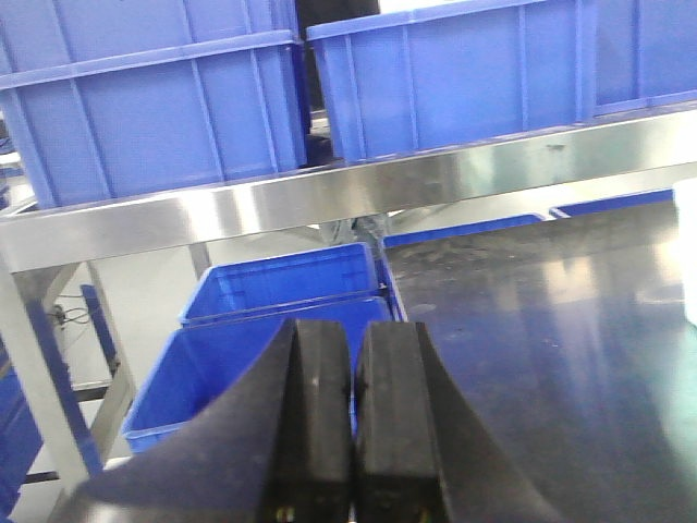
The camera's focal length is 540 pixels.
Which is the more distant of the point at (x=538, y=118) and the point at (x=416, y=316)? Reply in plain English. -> The point at (x=538, y=118) is the farther one.
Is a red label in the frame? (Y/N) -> N
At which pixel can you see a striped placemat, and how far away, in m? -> I don't see any striped placemat in this image.
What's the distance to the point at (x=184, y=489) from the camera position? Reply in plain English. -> I'd say 0.060 m.
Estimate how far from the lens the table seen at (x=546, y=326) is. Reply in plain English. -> I'd say 0.426 m.
